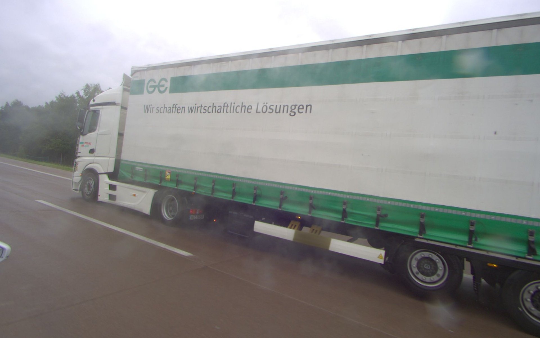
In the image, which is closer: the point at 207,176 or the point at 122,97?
the point at 207,176

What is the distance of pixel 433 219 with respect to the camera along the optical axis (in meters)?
4.09

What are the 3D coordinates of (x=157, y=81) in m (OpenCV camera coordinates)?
(-2.99, -2.39, 7.27)

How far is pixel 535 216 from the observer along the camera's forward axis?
3.65m

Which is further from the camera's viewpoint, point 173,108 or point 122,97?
point 122,97

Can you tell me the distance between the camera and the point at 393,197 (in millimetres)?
4474

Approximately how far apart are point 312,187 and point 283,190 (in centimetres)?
57

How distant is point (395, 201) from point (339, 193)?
2.98 feet

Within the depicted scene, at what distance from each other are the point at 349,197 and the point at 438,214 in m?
1.29

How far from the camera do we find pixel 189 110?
261 inches

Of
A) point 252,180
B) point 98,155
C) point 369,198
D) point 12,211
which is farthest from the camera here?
point 98,155

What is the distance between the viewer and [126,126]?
7892 mm

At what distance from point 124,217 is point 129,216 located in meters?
0.19

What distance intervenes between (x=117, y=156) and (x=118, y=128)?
2.60 feet

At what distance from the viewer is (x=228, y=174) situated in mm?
5908

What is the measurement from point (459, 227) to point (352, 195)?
1.59m

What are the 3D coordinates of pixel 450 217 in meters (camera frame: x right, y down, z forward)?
(2.54, 0.56, 3.93)

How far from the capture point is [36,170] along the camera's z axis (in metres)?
17.1

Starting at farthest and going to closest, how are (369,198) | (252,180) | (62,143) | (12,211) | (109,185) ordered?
(62,143) > (109,185) > (12,211) > (252,180) > (369,198)

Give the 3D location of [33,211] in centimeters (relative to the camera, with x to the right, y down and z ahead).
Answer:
(-555, 78, 646)

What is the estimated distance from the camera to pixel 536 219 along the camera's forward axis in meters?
3.54

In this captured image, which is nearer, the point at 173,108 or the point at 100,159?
the point at 173,108

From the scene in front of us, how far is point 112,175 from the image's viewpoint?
26.0 ft
